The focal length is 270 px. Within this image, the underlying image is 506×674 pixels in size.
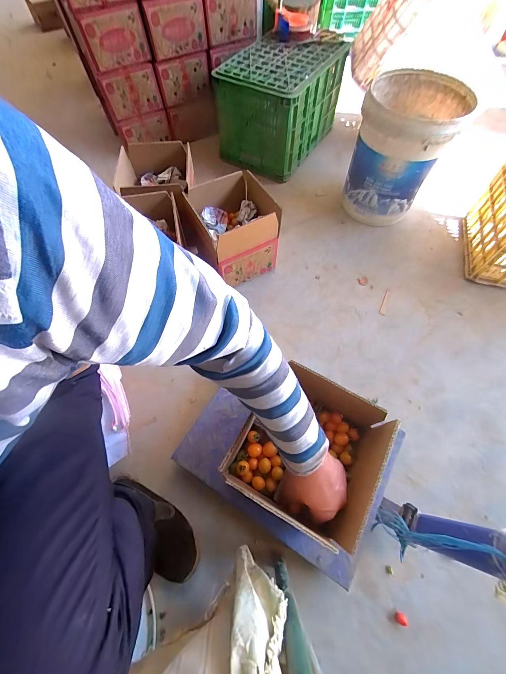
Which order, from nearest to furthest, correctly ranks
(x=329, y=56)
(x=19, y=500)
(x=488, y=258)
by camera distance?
(x=19, y=500) → (x=488, y=258) → (x=329, y=56)

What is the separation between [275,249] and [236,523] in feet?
2.495

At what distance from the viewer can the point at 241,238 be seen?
30.42 inches

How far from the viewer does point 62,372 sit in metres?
0.207

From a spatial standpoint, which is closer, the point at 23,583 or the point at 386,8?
the point at 23,583

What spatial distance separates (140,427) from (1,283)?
0.677m

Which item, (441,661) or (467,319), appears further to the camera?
(467,319)

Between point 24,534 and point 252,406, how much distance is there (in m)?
0.261

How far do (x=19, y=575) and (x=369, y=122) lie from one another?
1.129 metres

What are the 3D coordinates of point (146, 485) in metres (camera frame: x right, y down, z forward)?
(-0.257, 0.361, 0.663)

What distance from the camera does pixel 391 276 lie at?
93.2 centimetres

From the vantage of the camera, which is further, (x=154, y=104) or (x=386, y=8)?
(x=154, y=104)

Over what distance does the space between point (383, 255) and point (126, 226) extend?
977 millimetres

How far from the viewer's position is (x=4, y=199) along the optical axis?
120 millimetres

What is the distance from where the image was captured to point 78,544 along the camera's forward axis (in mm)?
269

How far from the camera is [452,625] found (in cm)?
55.6

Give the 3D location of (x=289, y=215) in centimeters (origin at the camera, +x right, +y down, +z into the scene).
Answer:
(14.1, -47.2, 106.5)

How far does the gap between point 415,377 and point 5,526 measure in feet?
2.898

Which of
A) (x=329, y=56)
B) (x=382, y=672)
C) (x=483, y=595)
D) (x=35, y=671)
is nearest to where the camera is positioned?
(x=35, y=671)

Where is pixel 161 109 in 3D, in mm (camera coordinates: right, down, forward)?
(-376, -939, 1129)

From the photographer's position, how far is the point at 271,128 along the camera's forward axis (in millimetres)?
1027

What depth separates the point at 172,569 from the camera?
60.0cm

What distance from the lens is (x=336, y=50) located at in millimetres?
1012
